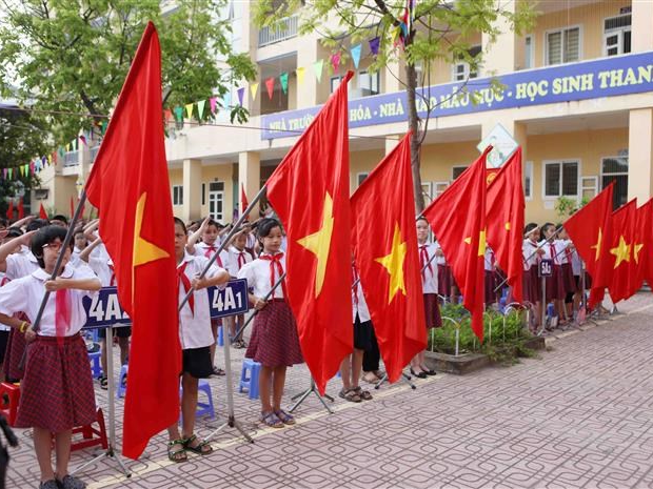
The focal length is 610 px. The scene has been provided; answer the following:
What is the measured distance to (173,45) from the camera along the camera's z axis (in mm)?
12247

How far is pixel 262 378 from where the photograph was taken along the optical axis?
5.31 meters

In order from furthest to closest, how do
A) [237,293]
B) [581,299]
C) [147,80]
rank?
[581,299]
[237,293]
[147,80]

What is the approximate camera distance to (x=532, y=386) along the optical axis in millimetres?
6889

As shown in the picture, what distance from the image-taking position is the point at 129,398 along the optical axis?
3556 millimetres

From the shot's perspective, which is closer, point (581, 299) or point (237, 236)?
point (237, 236)

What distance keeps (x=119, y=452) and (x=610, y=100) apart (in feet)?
50.2

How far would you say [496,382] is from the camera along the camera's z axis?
7075 millimetres

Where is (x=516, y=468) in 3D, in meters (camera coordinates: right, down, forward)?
(1.38, 1.63, 4.45)

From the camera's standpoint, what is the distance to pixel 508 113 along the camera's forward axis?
57.1 feet

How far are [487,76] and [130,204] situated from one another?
15.9 metres

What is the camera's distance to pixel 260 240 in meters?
5.51

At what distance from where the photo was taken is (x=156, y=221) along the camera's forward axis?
3685mm

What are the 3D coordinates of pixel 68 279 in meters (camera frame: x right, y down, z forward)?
(-1.59, 0.21, 3.78)

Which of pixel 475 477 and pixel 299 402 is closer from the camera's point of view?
pixel 475 477

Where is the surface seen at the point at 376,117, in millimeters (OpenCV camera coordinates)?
(1640, -4179, 20088)

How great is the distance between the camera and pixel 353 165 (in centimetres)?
2451

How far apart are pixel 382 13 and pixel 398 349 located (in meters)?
5.68

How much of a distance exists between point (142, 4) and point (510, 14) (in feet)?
22.6

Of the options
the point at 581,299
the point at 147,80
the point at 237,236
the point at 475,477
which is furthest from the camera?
the point at 581,299

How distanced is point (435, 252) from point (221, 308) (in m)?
3.47

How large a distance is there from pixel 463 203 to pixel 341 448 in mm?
3428
